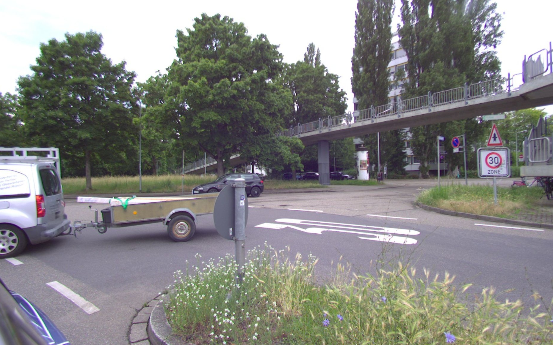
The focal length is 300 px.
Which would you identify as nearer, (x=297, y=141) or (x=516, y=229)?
(x=516, y=229)

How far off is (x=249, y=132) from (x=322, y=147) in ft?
28.1

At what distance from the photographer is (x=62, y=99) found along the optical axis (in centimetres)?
2294

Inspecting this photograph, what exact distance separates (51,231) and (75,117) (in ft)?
70.3

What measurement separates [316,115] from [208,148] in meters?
20.7

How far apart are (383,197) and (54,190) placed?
15402 mm

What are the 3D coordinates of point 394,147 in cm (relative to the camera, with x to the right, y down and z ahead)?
(2074, -421, 5213)

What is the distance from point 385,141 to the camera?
151 feet

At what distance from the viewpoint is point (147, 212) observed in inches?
244

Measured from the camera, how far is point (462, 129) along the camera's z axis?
3825 cm

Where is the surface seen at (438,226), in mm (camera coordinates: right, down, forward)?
(4116, 1333, 7586)

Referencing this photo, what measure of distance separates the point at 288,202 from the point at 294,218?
17.8ft

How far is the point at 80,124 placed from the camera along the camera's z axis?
2187 cm

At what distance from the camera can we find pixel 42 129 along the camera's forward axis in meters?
20.0

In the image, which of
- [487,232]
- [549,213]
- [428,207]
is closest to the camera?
[487,232]

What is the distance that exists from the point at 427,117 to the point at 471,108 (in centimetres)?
278

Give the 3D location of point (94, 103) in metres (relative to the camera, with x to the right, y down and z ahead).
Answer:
(-13.26, -4.93, 21.49)

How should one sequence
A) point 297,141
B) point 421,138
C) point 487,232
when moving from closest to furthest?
point 487,232 → point 297,141 → point 421,138

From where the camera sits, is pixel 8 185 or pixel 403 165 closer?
pixel 8 185

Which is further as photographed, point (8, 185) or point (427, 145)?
point (427, 145)

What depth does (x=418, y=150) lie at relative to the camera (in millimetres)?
43797

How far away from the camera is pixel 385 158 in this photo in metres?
47.3

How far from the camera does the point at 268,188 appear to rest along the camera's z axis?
17.7 meters
